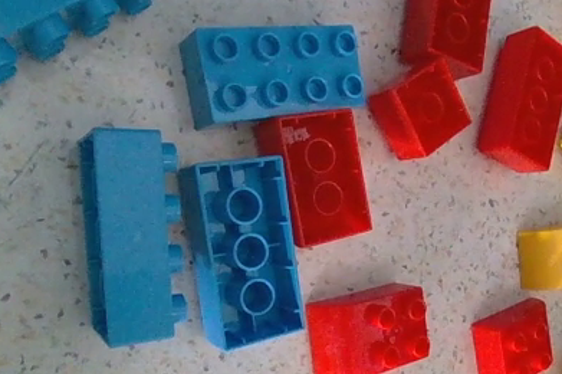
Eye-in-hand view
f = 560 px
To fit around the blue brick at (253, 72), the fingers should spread 1.2 inches.
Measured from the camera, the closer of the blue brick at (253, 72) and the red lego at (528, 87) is the blue brick.
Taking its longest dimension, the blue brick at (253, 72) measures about 2.6 inches.
